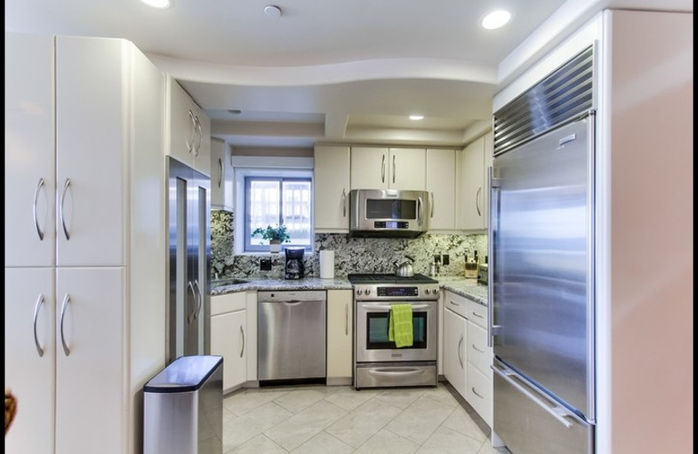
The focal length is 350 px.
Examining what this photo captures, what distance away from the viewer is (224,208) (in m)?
3.19

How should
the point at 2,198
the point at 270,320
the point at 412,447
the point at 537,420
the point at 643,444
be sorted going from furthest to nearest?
the point at 270,320
the point at 412,447
the point at 537,420
the point at 643,444
the point at 2,198

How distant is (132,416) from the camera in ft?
5.10

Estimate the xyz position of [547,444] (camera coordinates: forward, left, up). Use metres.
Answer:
(1.70, -0.97, -1.06)

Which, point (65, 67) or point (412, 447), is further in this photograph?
point (412, 447)

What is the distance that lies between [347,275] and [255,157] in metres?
1.51

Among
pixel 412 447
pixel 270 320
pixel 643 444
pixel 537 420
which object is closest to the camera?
pixel 643 444

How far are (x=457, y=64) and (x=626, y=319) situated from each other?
1.54 m

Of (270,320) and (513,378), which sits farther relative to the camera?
(270,320)

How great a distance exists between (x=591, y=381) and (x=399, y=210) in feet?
6.75

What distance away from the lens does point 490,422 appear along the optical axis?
2.26 metres

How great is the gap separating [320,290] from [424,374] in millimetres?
1154

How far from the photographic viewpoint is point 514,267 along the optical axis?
76.2 inches

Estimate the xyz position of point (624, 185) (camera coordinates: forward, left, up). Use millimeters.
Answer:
(1386, -1096, 165)

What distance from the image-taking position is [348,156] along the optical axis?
3.34 metres

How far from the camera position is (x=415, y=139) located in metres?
3.30

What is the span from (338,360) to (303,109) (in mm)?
2070

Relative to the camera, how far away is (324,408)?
266 cm

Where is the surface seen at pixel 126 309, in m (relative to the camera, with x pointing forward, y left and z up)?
(1.54, 0.98, -0.36)

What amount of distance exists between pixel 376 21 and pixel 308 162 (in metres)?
1.99

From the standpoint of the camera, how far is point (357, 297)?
118 inches

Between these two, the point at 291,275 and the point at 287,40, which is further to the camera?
the point at 291,275

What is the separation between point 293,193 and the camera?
381 cm
